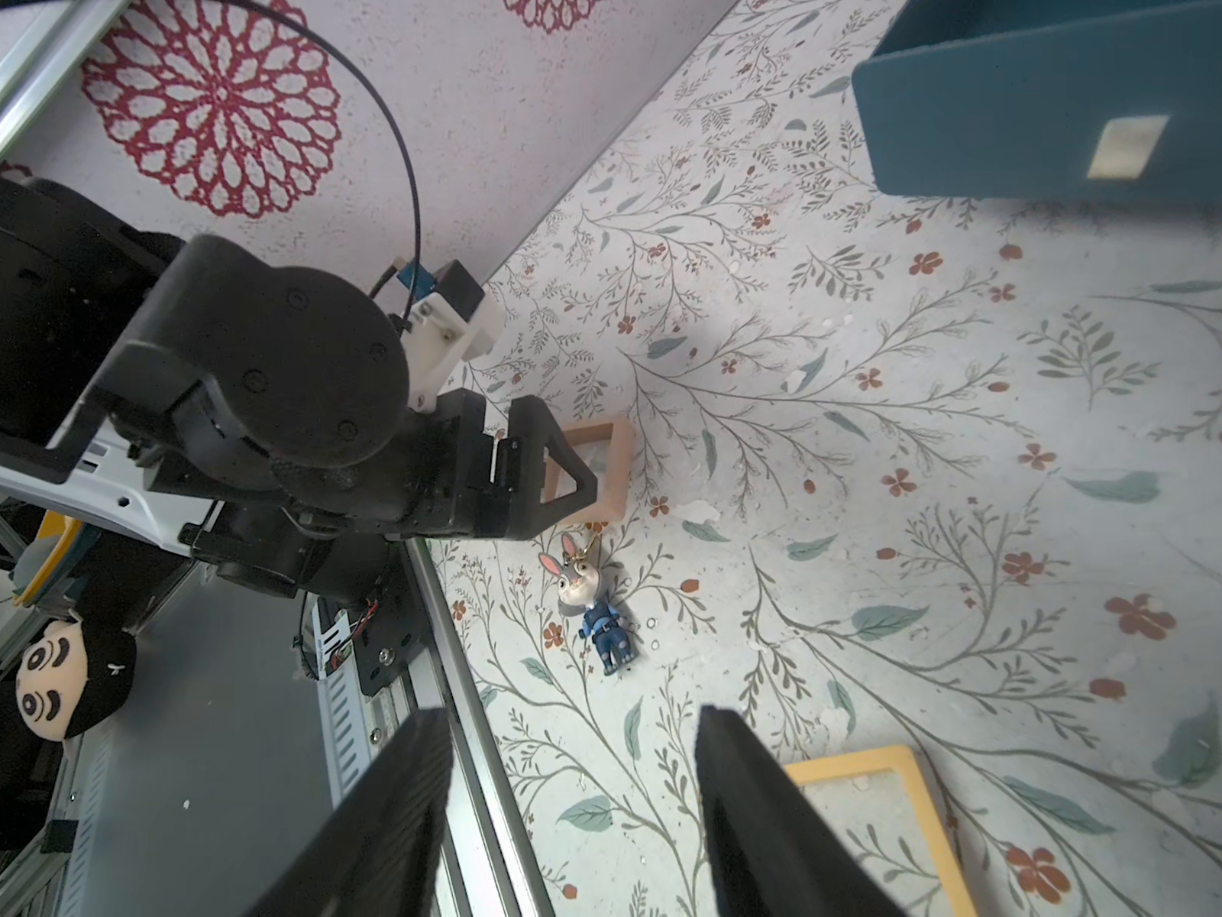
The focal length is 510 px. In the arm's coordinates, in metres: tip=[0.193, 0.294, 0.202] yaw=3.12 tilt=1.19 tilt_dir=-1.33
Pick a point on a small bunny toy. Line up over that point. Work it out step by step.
Small bunny toy: at (580, 578)
Spot straight below the gripper: (806, 815)
Gap right in the image ≈ -0.093 m
Gap up in the image ≈ 0.111 m
Image right, in the arm's axes = (cos(yaw), sin(yaw)) = (cos(3.12), sin(3.12)) = (-1.000, 0.022)
Image up, in the arm's axes = (-sin(yaw), cos(yaw)) = (-0.022, -1.000)
Move = gap right × image right + gap up × image up = -0.093 × (-1.000, 0.022) + 0.111 × (-0.022, -1.000) = (0.091, -0.113) m
Target = tip + move = (0.193, 0.294) + (0.091, -0.113) = (0.284, 0.181) m
Length of the move = √(0.091² + (-0.113)²) = 0.145 m
Lined up already (within 0.02 m)? 0.145 ≥ 0.02, so no
